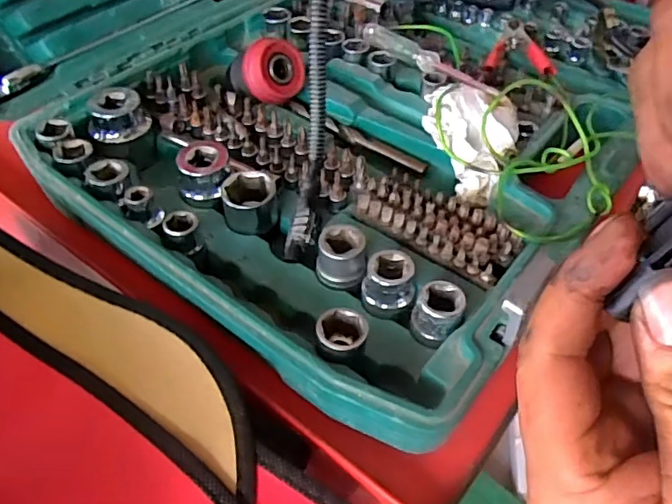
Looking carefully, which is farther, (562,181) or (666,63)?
(562,181)

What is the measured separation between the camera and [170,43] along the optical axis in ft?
1.389

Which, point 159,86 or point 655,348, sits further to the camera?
point 159,86

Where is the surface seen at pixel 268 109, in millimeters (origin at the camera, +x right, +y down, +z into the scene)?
(-48, -101, 394)

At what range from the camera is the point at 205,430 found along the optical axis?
0.240 metres

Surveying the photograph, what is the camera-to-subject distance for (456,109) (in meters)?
0.335

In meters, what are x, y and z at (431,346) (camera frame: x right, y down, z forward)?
(0.047, 0.047, 0.277)

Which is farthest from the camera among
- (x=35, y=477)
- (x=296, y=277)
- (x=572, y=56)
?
(x=572, y=56)

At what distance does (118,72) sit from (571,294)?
1.164ft

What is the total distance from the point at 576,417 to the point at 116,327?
20.7 cm

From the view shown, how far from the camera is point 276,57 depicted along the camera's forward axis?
1.248 feet

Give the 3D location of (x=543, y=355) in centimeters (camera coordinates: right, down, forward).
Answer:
(6.0, 3.0, 15.9)

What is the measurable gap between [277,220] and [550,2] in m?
0.338

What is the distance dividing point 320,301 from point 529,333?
14.6cm

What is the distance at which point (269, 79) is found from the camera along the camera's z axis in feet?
1.239

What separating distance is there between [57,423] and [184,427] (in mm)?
53

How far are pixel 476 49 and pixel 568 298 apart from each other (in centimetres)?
33.9

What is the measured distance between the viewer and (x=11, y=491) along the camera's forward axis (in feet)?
0.712

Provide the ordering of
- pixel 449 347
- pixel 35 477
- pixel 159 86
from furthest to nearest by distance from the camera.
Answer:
pixel 159 86, pixel 449 347, pixel 35 477

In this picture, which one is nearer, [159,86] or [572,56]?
[159,86]

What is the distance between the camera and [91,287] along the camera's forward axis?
0.931 feet

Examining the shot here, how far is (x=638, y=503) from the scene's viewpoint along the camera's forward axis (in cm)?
13.9

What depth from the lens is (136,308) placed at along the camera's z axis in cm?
27.4
